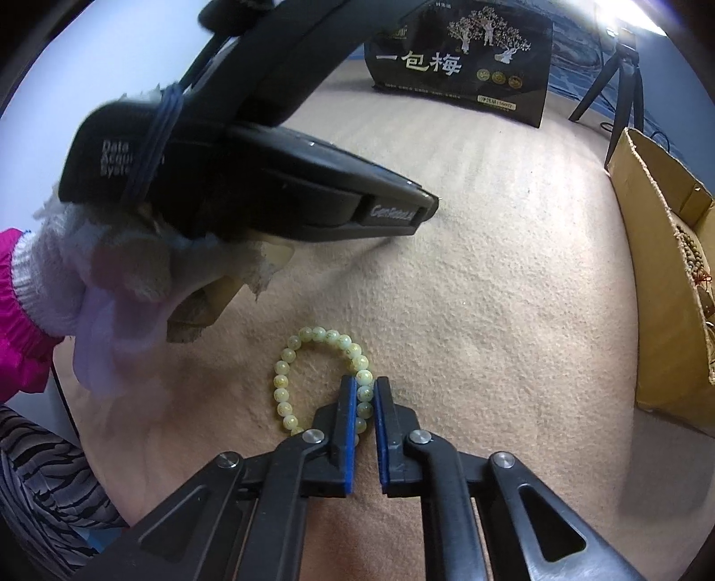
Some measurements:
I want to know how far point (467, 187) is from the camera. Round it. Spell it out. eighteen centimetres
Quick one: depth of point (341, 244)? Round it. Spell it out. seventeen centimetres
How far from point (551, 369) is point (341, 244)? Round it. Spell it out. fourteen centimetres
